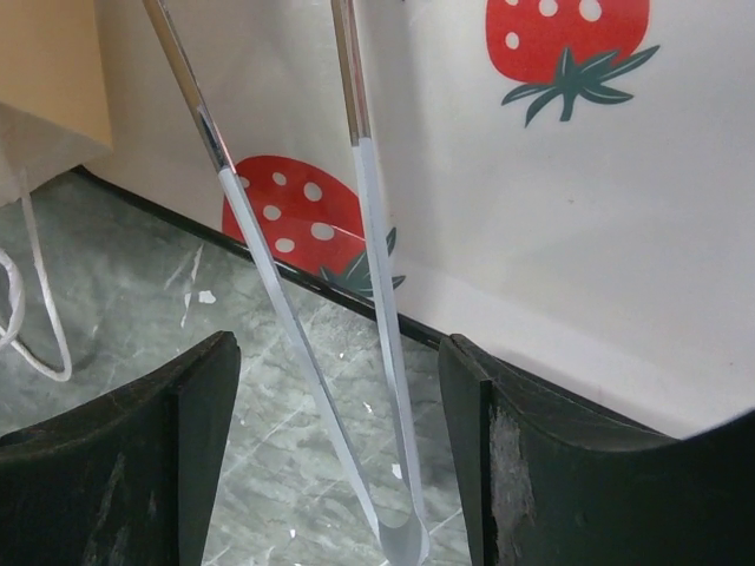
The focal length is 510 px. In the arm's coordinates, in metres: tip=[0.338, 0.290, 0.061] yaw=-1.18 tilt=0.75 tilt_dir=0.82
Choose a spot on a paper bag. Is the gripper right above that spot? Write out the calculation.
Paper bag: pixel (19, 140)
Spot straight below the gripper: (382, 311)
Gap right in the picture ≈ -0.175 m
Gap up in the picture ≈ 0.066 m
Picture right, in the arm's axes = (cos(yaw), sin(yaw)) = (cos(-1.18), sin(-1.18)) = (0.381, -0.925)
Picture up, in the arm's axes = (-sin(yaw), cos(yaw)) = (0.925, 0.381)
Move = gap right × picture right + gap up × picture up = -0.175 × (0.381, -0.925) + 0.066 × (0.925, 0.381) = (-0.006, 0.187) m
New position = tip + move = (0.338, 0.290) + (-0.006, 0.187) = (0.332, 0.477) m
Length of the move = √((-0.006)² + 0.187²) = 0.187 m
Lined up (within 0.02 m)? 0.187 ≥ 0.02, so no
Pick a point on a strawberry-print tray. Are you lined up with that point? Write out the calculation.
Strawberry-print tray: pixel (610, 135)
Spot straight below the gripper: (382, 311)
Gap right in the picture ≈ 0.070 m
Gap up in the picture ≈ 0.061 m
Picture right, in the arm's axes = (cos(yaw), sin(yaw)) = (cos(-1.18), sin(-1.18)) = (0.381, -0.925)
Picture up, in the arm's axes = (-sin(yaw), cos(yaw)) = (0.925, 0.381)
Move = gap right × picture right + gap up × picture up = 0.070 × (0.381, -0.925) + 0.061 × (0.925, 0.381) = (0.083, -0.042) m
New position = tip + move = (0.338, 0.290) + (0.083, -0.042) = (0.421, 0.248) m
Length of the move = √(0.083² + (-0.042)²) = 0.093 m
Lined up (within 0.02 m)? 0.093 ≥ 0.02, so no
